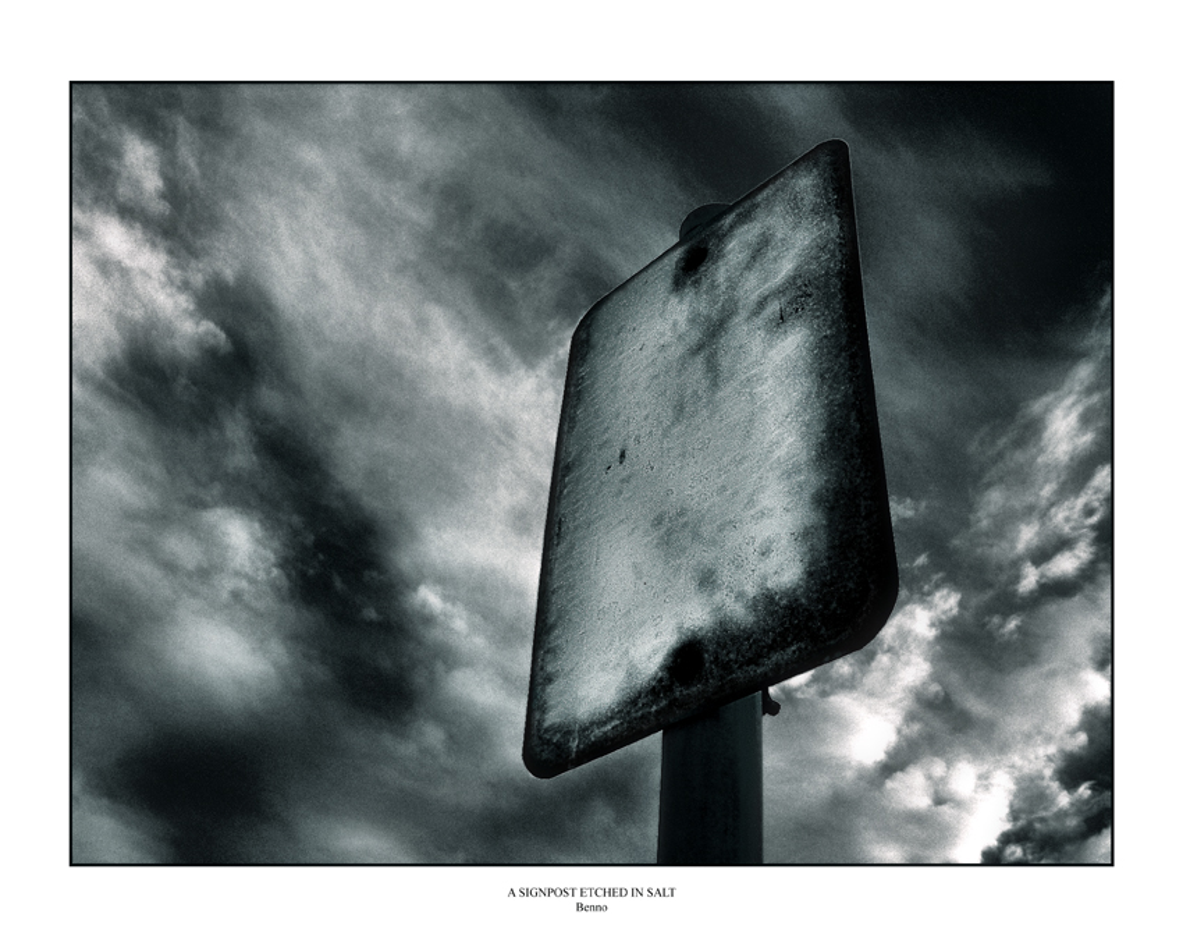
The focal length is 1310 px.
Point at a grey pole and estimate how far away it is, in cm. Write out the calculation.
Location: (713, 761)
Edges: (707, 209), (713, 861)
Span in pixels = sqrt((713 - 707)**2 + (861 - 209)**2) = 652 px
True span ~ 45.0 cm
Depth = focal length * true span / span in pixels = 1310 * 45.0 / 652 = 90.4 cm
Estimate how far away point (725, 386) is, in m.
1.052
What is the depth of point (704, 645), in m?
0.940
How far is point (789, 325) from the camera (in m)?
1.015
